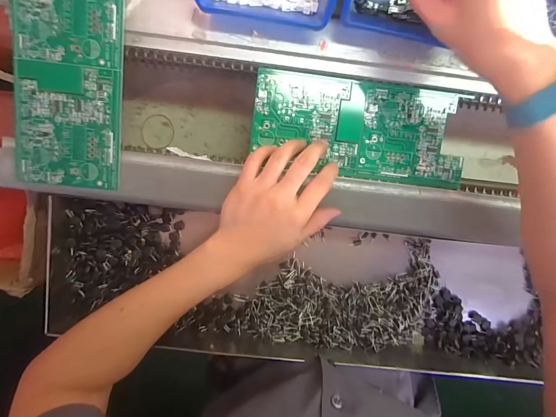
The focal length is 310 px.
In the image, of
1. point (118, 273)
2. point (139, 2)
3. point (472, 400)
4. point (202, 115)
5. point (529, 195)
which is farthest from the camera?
point (472, 400)

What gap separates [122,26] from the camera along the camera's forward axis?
10.80 inches

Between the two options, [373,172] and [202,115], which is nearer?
[373,172]

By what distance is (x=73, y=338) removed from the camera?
0.945ft

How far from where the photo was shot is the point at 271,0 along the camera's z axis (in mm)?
280

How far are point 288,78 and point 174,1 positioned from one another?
0.126m

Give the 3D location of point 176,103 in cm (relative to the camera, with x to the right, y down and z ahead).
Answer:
(-13.3, -13.8, 39.8)

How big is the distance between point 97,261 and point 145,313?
10.9 cm

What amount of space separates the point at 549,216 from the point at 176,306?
32.7 centimetres

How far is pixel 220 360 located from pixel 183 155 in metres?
0.304

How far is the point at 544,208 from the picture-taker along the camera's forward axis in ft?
0.797

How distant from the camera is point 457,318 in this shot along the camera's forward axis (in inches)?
15.04

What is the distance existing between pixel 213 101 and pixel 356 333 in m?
0.341

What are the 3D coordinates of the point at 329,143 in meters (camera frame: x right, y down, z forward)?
(0.052, -0.067, 0.311)

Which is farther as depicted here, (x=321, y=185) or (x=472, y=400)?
(x=472, y=400)

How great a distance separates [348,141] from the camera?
31.3 centimetres

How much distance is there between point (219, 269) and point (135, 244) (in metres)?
0.127

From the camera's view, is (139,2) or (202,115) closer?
(139,2)

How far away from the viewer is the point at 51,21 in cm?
26.6

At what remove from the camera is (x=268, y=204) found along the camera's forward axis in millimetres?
276

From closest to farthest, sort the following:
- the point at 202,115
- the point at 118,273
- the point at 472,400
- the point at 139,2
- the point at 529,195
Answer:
the point at 529,195 → the point at 139,2 → the point at 118,273 → the point at 202,115 → the point at 472,400

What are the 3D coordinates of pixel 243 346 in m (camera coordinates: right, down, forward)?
(-0.043, 0.172, 0.386)

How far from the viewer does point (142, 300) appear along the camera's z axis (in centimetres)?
28.4
